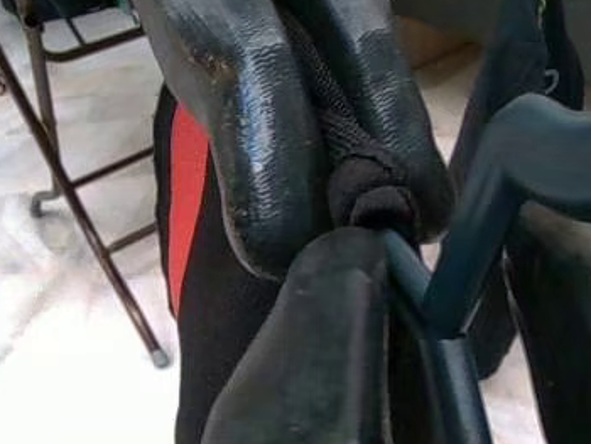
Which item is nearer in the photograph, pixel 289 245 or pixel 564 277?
pixel 564 277

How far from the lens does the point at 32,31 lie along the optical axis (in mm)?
1051

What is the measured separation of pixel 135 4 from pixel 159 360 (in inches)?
39.05

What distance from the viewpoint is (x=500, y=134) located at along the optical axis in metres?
0.067

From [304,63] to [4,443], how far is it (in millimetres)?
1035

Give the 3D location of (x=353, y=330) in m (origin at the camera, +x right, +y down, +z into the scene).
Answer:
(0.006, 0.011, 0.068)

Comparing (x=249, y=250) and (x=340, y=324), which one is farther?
(x=249, y=250)

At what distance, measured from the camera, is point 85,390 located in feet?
3.480

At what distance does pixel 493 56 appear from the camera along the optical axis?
0.680 m

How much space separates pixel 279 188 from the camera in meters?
0.099

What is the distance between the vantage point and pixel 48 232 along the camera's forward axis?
4.644 feet

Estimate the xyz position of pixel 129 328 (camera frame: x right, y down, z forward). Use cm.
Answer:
(-27.2, 17.8, 115.8)

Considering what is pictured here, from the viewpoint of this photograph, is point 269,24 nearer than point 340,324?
No

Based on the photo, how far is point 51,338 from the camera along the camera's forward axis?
45.84 inches

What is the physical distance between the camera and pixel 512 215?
7.0 cm

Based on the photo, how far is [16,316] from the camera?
48.01 inches

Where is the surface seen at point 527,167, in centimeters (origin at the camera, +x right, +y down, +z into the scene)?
(2.2, -0.5, 6.2)

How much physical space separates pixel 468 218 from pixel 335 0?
0.197 feet

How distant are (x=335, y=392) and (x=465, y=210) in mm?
27
